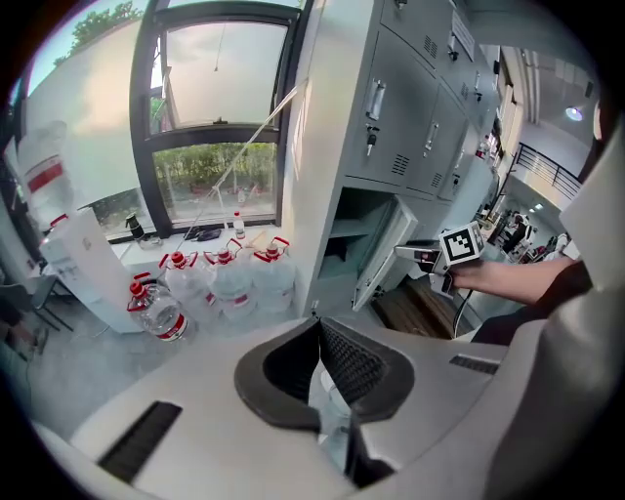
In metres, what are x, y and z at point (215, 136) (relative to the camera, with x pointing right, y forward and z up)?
(-0.598, 0.671, 0.680)

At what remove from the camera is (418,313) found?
97.0 cm

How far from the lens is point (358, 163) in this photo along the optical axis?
361 mm

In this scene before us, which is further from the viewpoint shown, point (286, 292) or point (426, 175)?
point (286, 292)

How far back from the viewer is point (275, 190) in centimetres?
100.7

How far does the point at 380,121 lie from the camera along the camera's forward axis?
29.6 cm

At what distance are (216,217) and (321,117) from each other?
1.036 m

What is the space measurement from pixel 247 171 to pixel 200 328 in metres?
1.135

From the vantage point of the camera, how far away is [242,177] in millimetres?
956

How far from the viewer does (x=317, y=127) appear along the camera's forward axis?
416 millimetres

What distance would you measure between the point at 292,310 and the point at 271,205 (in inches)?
33.21

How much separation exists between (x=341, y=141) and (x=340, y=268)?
0.547 m

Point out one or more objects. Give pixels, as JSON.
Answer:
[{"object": "open door", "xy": [383, 259]}]

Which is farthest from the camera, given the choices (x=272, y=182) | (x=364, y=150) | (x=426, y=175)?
(x=272, y=182)

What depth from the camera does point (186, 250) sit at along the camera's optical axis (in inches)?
31.31

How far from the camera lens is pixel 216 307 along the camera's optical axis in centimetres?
80.1

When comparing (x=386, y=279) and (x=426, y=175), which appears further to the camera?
(x=386, y=279)

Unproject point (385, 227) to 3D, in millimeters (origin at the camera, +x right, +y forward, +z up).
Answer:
(296, 565, 82)
